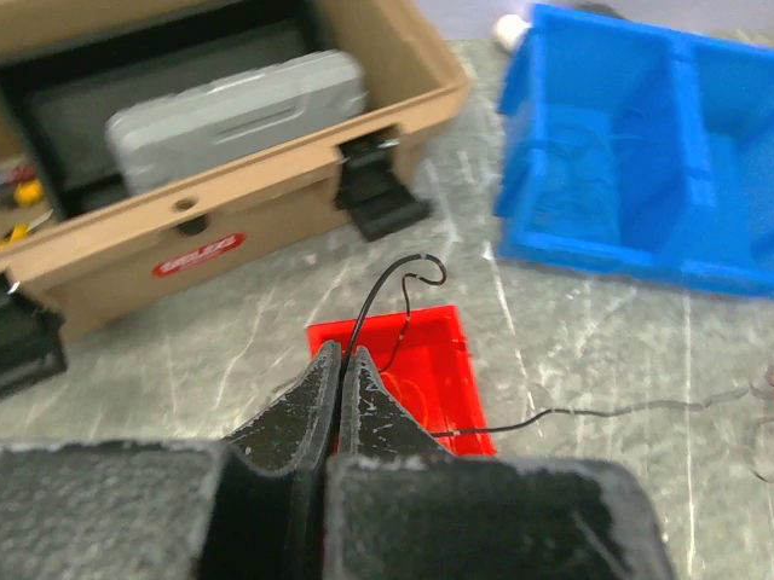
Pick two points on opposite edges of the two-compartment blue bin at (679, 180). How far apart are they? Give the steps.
Actual size ≈ 25.0 cm
Edges: (662, 282), (706, 39)
Size in pixels = sqrt((706 - 662)^2 + (282 - 39)^2) = 247 px
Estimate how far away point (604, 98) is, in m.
0.588
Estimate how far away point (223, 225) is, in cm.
39.8
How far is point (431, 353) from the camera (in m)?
0.470
